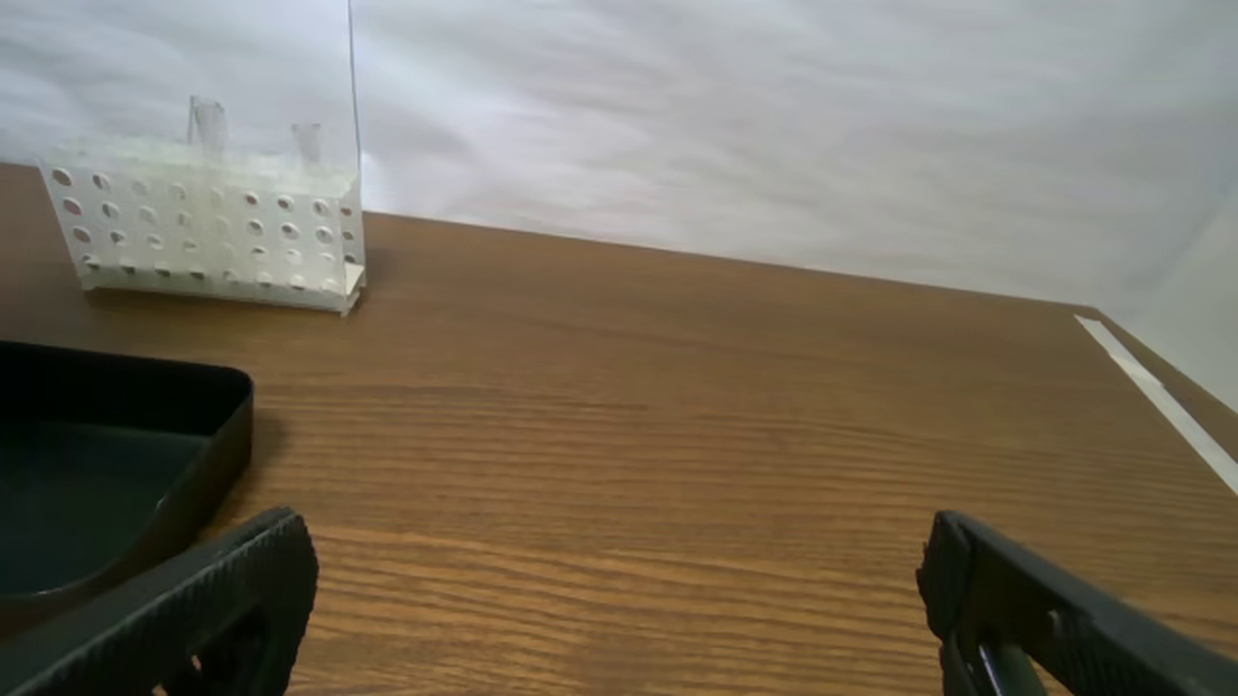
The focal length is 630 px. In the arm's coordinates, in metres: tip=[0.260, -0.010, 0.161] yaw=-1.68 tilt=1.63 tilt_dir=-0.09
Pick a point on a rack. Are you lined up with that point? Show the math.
Rack: at (209, 231)
Where the gripper would land if it went straight down: below the image
Gap right in the image ~ -0.281 m
Gap up in the image ~ 0.309 m
Image right, in the arm's axes = (cos(yaw), sin(yaw)) = (cos(-1.68), sin(-1.68)) = (-0.109, -0.994)
Image up, in the arm's axes = (-sin(yaw), cos(yaw)) = (0.994, -0.109)
Move = gap right * image right + gap up * image up = -0.281 * (-0.109, -0.994) + 0.309 * (0.994, -0.109) = (0.338, 0.246) m
Goal = tip + move = (0.260, -0.010) + (0.338, 0.246) = (0.598, 0.236) m
Distance to move = sqrt(0.338**2 + 0.246**2) = 0.418 m
Lined up (within 0.02 m)? 0.418 >= 0.02, so no
